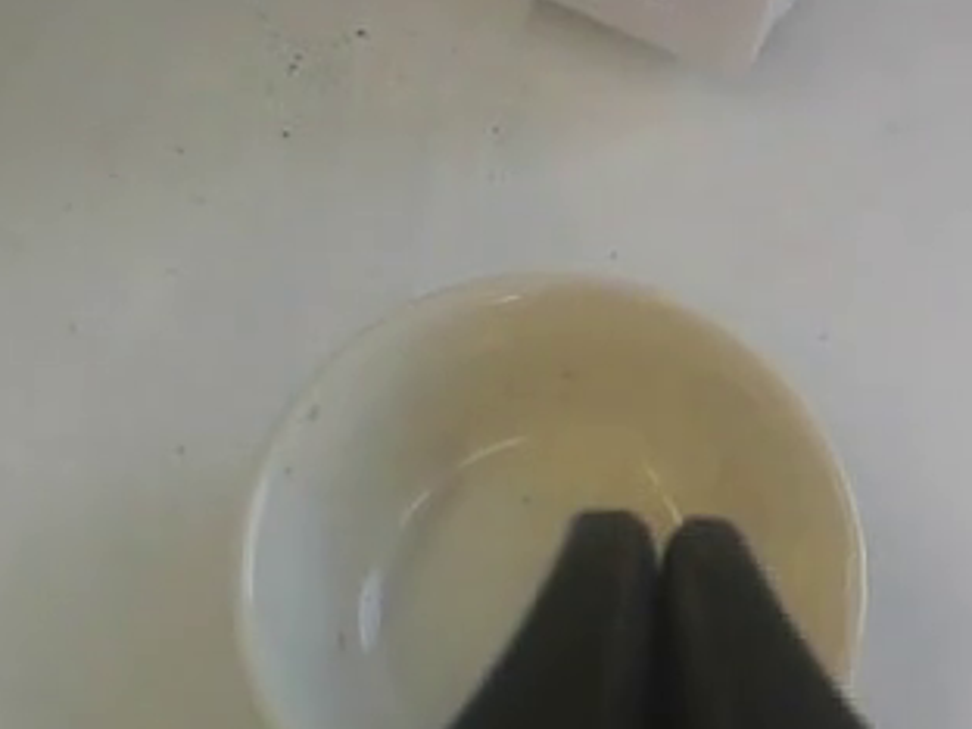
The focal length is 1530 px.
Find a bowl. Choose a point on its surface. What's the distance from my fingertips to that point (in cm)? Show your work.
Where the fingertips would meet: pixel (670, 653), depth ≈ 12.0 cm
Bowl: pixel (512, 406), depth ≈ 38.3 cm
Forward = object depth - fingertip depth = 38.3 - 12.0 = 26.3 cm
Right of the fingertips ≈ -4.1 cm
Down from the fingertips ≈ 0.8 cm
Straight-line distance = sqrt(forward^2 + right^2 + down^2) = sqrt(26.3^2 + (-4.1)^2 + 0.8^2) = 26.6 cm
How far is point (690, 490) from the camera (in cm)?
38.5
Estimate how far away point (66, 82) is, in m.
0.441
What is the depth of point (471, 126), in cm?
44.9
